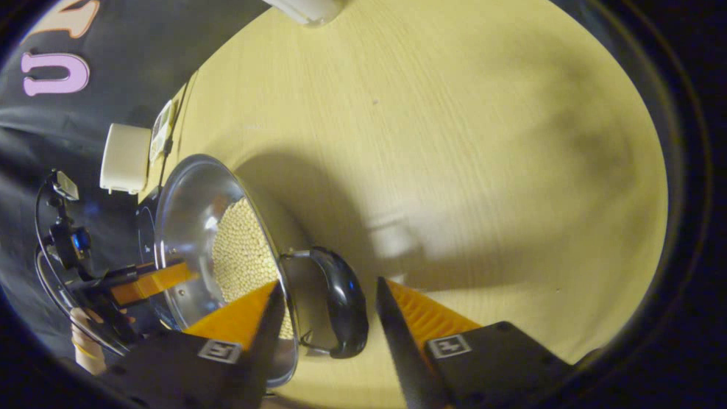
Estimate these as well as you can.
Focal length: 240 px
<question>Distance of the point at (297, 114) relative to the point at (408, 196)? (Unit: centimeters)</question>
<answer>Approximately 14.9 cm</answer>
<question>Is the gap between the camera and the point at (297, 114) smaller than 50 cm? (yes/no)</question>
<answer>Yes</answer>
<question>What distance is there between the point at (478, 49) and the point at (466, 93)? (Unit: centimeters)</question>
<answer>Approximately 5.6 cm</answer>
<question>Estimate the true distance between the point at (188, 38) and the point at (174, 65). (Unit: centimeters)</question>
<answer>Approximately 10.1 cm</answer>
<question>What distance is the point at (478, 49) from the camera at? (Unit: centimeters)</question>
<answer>Approximately 14.1 cm</answer>
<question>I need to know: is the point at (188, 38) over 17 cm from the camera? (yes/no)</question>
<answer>Yes</answer>
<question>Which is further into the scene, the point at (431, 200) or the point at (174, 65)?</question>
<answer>The point at (174, 65)</answer>
